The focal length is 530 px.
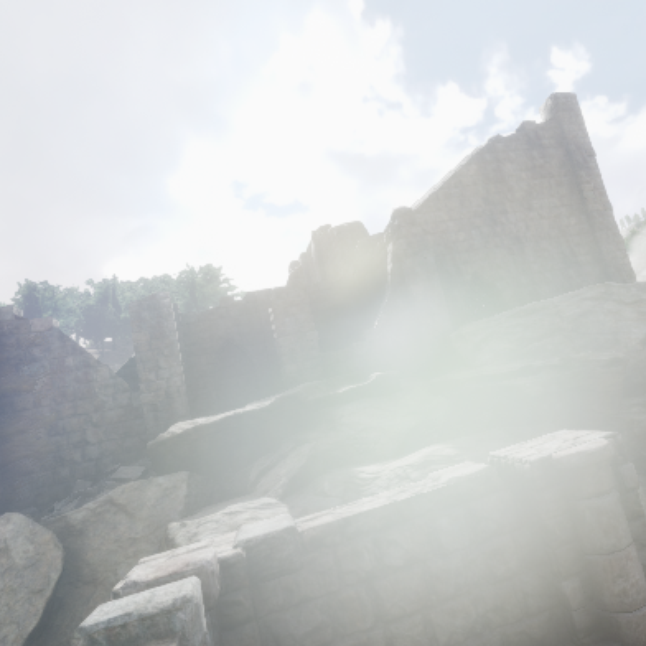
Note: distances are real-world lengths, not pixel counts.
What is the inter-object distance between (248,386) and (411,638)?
18.3m

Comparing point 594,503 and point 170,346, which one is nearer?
point 594,503

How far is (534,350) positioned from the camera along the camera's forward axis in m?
16.3

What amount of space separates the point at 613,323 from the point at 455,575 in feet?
41.6

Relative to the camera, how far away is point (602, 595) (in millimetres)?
5916

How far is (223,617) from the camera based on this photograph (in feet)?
18.5

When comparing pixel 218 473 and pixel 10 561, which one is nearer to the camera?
pixel 10 561

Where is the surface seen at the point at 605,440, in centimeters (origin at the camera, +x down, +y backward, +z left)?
(141, -609, -341)

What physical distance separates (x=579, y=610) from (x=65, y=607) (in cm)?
1046

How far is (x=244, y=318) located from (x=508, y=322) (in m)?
11.7

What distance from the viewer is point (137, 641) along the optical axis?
3851mm

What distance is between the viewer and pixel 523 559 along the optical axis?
20.5 feet

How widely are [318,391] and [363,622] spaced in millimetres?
10683

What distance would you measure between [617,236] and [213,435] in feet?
63.3

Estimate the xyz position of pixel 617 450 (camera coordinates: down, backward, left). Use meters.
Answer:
(1.58, -6.30, -3.67)

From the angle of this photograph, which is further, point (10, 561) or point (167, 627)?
point (10, 561)

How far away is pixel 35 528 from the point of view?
12428 millimetres

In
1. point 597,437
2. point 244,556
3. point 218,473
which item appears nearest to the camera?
point 244,556

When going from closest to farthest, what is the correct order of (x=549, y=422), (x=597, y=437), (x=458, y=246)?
(x=597, y=437) < (x=549, y=422) < (x=458, y=246)

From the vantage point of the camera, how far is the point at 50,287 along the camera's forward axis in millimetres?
70932

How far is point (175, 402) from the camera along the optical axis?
17.8 metres

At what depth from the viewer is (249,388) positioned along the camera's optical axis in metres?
23.8

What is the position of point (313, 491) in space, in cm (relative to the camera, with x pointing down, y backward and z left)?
(367, -1186, 13)
